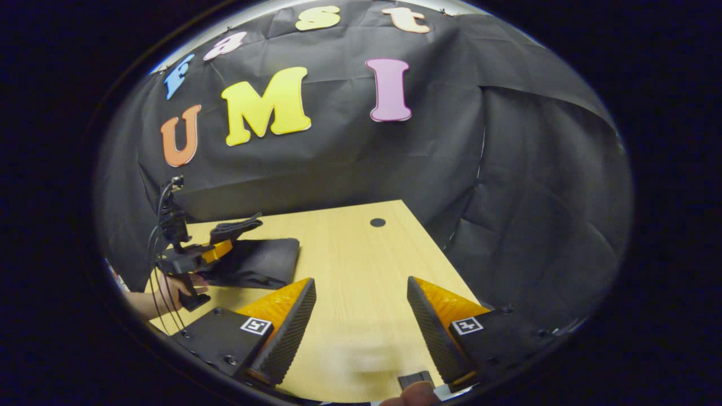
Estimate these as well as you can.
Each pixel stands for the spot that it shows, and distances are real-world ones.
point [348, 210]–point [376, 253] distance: 0.302 metres.
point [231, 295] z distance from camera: 0.354 metres.
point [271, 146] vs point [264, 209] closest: Point [271, 146].
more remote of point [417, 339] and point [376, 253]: Point [376, 253].
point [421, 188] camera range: 0.801 metres.
